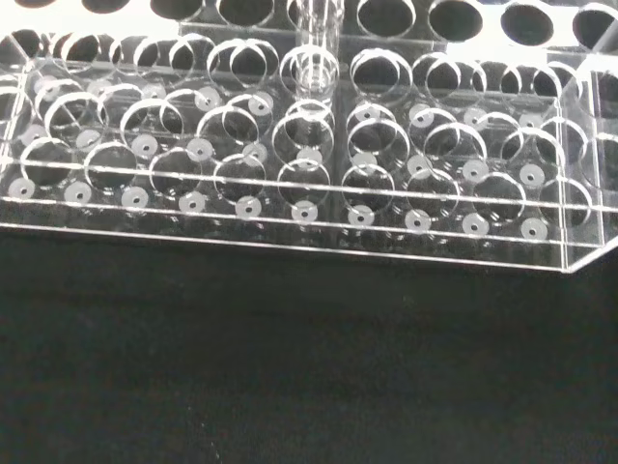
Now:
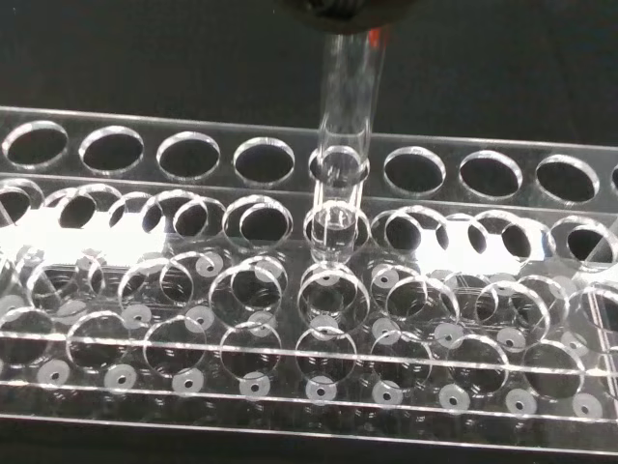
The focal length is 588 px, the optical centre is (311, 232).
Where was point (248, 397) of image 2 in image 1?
[242, 218]
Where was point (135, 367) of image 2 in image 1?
[147, 190]
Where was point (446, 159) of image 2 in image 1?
[417, 1]
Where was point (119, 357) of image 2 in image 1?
[131, 180]
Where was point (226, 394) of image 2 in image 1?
[224, 215]
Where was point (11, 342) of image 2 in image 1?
[39, 168]
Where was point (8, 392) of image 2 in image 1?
[41, 209]
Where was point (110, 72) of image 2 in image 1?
out of view
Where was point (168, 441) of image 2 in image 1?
[178, 250]
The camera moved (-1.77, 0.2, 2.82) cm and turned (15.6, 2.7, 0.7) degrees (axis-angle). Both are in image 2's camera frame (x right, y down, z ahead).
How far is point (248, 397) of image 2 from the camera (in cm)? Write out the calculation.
Match in image 1: (242, 218)
Lens distortion: small
Corrected for the turn = (242, 218) rotated by (-15.6, -2.7, -0.7) degrees = (212, 383)
Parallax in x = 212 - 248 = -36 px
Pixels from centre = 212 - 311 = -99 px
Depth = (focal length * move right - pixels from centre * move ahead) / parallax = (588 * (-1.77) - (-99) * 2.82) / (-36) = (-1040.76 - (-279.18)) / (-36) = -761.58 / (-36) = 21.2 cm
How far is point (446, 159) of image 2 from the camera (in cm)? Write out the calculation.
Match in image 1: (417, 1)
Lens distortion: small
Corrected for the turn = (417, 1) rotated by (-15.6, -2.7, -0.7) degrees = (381, 172)
Parallax in x = 381 - 446 = -65 px
Pixels from centre = 381 - 311 = 70 px
Depth = (focal length * move right - pixels from centre * move ahead) / parallax = (588 * (-1.77) - 70 * 2.82) / (-65) = (-1040.76 - 197.4) / (-65) = -1238.16 / (-65) = 19.0 cm
